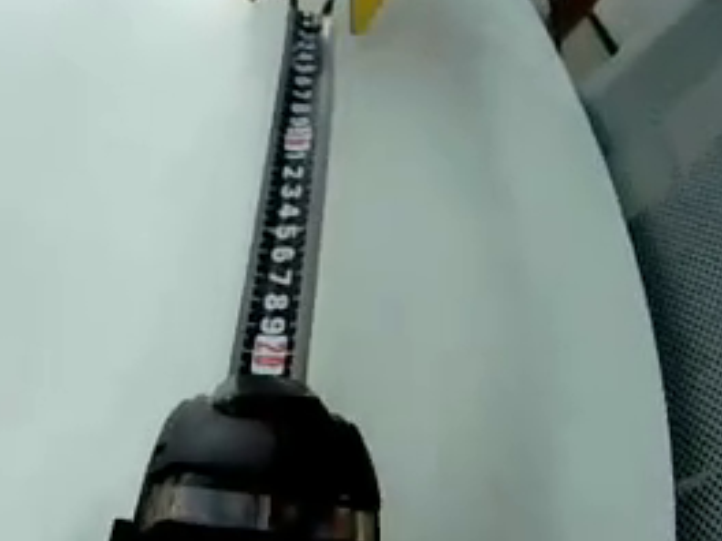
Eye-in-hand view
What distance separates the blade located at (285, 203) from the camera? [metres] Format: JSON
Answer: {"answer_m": 0.219}
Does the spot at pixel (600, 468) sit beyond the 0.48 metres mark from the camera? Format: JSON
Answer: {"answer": false}
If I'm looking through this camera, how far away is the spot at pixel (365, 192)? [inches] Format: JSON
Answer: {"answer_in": 9.6}
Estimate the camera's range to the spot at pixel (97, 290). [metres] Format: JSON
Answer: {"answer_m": 0.184}
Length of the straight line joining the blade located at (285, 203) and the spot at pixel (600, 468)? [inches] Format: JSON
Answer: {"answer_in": 6.3}
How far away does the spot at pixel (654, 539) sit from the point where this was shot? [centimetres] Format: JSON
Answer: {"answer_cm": 19.2}
